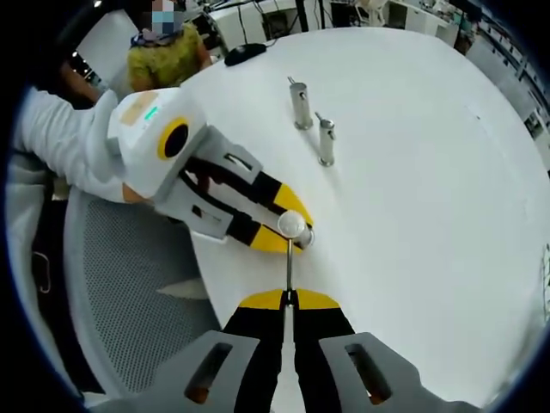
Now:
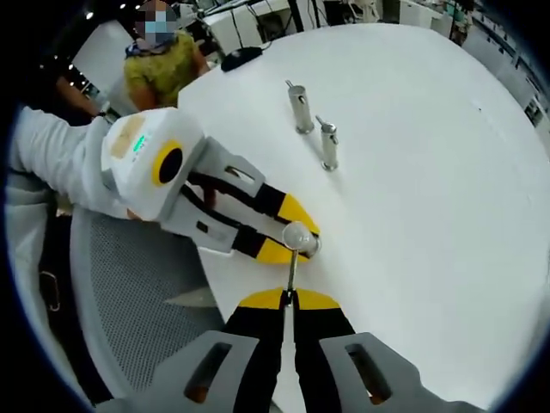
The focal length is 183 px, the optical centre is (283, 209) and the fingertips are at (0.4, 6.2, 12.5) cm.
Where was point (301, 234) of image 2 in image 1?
[296, 223]
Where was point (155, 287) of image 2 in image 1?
[147, 276]
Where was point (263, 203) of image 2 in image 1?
[259, 191]
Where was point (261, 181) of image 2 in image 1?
[259, 170]
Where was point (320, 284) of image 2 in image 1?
[312, 276]
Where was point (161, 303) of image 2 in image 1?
[153, 293]
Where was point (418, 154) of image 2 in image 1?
[414, 156]
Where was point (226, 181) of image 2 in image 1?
[224, 168]
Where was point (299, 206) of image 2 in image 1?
[295, 196]
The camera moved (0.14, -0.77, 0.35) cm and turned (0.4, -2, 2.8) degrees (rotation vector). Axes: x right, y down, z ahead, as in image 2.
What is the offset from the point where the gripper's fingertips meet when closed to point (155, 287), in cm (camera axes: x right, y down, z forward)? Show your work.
In image 1: (147, 276)
Lens distortion: too large to triangulate
Depth ≈ 17.6 cm
Right of the camera ≈ -16.4 cm
Down from the camera ≈ 10.0 cm
From the fingertips = (right, down, depth) − fingertips = (-16.4, 10.0, 17.6) − (0.4, 6.2, 12.5) = (-16.8, 3.8, 5.1) cm
Would the fingertips close on that exact spot? no
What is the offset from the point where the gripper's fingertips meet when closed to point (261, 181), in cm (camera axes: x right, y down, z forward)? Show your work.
In image 1: (259, 170)
Lens distortion: small
With the camera's turn undone = (259, 170) rotated by (-0.4, 2, -2.8) degrees = (264, 173)
Shift in y = 173 − 181 = -8 px, too small to triangulate
Depth ≈ 14.7 cm
Right of the camera = (x − centre x) × depth / focal length = (261 − 283) × 14.7 / 183 = -1.8 cm
Down from the camera = (y − centre y) × depth / focal length = (181 − 209) × 14.7 / 183 = -2.2 cm
From the fingertips = (right, down, depth) − fingertips = (-1.8, -2.2, 14.7) − (0.4, 6.2, 12.5) = (-2.2, -8.4, 2.2) cm
Would the fingertips close on that exact spot? no
